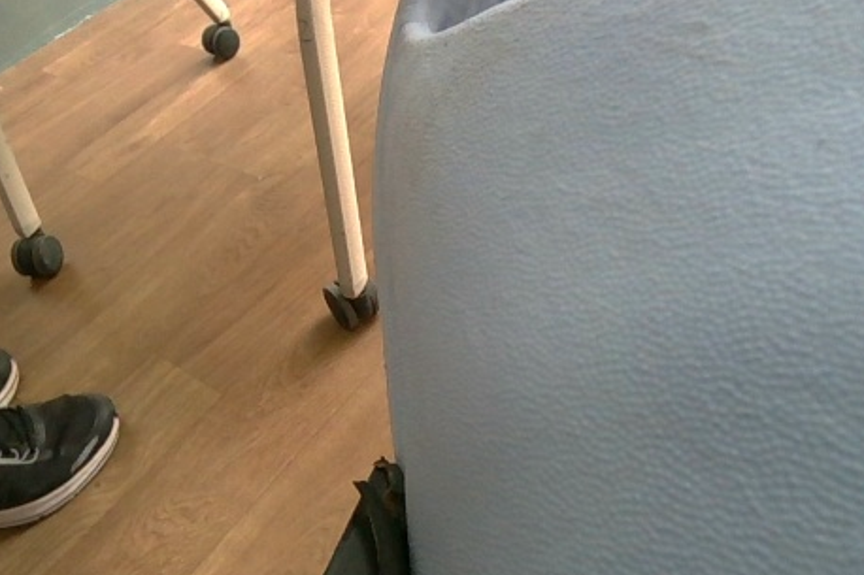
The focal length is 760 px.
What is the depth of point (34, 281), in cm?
92.4
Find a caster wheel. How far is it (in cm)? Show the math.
Pixel: (38, 255)
Edges: (12, 254), (63, 254)
Size in the image = 63 − 12 = 51 px
Real size ≈ 5.6 cm
Depth = focal length × real size / size in the image = 760 × 5.6 / 51 = 83.5 cm
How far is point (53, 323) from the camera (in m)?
0.860
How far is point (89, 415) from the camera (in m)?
0.717
